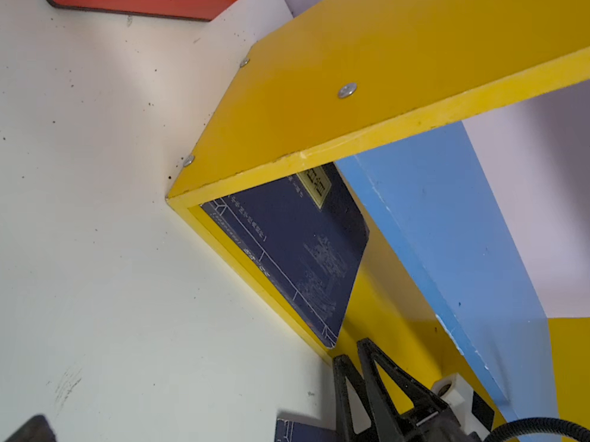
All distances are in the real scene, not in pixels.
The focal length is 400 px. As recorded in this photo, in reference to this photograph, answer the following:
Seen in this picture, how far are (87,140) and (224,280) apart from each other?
0.475 ft

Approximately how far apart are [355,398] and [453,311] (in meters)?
0.151

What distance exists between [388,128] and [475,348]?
0.197 metres

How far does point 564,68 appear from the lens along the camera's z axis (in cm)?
15.9

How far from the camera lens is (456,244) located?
326mm

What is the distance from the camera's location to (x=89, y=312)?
0.736 feet

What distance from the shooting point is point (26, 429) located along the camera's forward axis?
0.080 meters

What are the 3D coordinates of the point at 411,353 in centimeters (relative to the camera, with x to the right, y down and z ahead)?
(15.0, 16.5, 56.9)

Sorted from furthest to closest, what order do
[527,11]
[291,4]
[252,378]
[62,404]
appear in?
[291,4], [252,378], [62,404], [527,11]

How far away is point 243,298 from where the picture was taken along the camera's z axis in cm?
33.6

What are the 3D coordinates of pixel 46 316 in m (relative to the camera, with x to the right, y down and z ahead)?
(-0.137, 0.049, 0.205)

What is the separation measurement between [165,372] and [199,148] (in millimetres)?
155

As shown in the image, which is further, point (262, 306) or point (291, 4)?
point (291, 4)

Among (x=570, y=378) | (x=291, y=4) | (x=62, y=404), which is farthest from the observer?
(x=570, y=378)

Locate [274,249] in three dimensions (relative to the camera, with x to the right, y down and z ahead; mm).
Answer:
(-19, 22, 338)

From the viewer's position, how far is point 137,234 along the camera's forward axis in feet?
0.852

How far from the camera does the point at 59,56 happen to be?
233 mm

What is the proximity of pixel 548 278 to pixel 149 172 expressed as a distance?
0.643 m

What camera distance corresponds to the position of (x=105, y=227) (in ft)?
0.792

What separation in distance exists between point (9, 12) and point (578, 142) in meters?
0.598

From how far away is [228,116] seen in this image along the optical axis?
31.2cm

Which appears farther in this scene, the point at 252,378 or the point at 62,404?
the point at 252,378

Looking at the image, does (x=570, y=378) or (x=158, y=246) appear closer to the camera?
(x=158, y=246)
